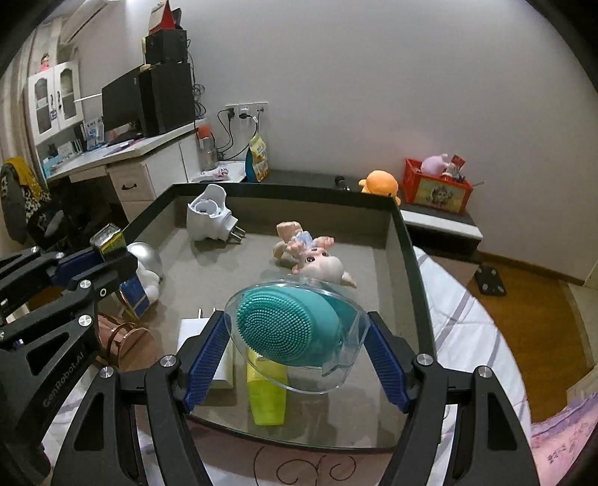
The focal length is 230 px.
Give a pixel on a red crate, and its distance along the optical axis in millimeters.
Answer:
[435,187], 856 millimeters

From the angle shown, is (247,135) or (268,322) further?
(247,135)

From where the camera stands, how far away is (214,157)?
1137 millimetres

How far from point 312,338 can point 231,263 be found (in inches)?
6.38

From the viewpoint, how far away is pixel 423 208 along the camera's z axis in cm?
91.0

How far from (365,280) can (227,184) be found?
0.616 ft

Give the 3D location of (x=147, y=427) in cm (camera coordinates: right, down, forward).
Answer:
(-10.8, 12.5, 10.7)

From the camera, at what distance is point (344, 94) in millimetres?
867

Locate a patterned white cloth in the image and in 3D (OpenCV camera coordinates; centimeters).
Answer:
[459,322], at (15.5, 6.2, 16.9)

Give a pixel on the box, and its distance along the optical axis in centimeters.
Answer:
(405, 239), 17.9 centimeters

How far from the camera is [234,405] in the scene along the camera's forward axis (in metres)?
0.130

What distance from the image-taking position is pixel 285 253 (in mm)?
232

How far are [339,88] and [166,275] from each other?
42.39 inches

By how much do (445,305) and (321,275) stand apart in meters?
0.130

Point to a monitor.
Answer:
[123, 101]

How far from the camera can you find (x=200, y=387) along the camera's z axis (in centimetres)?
7.0

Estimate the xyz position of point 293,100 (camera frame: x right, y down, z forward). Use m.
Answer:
(-0.004, -0.760, 0.936)

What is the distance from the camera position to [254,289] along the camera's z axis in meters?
0.106

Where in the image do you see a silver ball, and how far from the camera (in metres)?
(143, 258), 0.179 metres

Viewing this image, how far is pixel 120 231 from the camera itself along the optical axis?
5.04 inches

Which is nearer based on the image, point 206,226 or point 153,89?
point 206,226

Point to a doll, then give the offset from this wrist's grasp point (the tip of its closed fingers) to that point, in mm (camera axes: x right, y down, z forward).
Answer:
(314, 258), offset (15, -35, 54)

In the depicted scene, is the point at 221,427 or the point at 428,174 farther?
the point at 428,174
